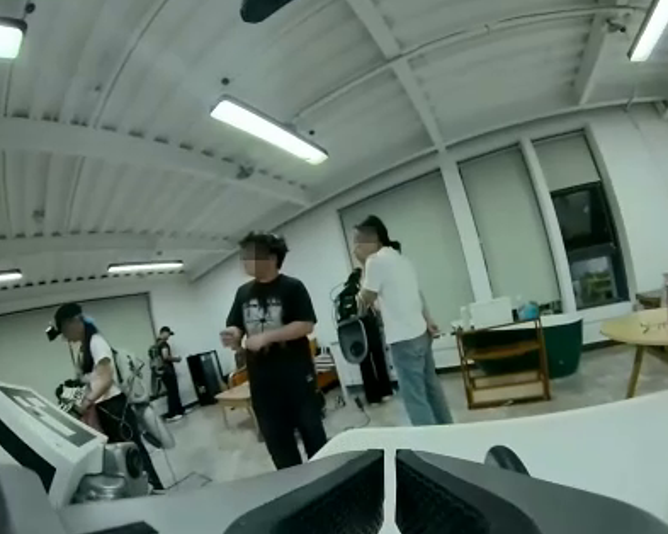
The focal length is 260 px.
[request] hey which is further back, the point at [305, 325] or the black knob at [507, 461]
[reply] The point at [305, 325] is further.
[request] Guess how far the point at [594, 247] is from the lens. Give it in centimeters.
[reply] Roughly 203.1 cm.
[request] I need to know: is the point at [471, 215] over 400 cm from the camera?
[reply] nope
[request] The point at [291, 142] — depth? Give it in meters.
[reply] Roughly 2.152 m from the viewpoint.
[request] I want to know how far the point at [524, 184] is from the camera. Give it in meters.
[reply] I'd estimate 2.497 m.
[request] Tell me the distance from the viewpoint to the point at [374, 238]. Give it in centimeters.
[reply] Its depth is about 154.2 cm.
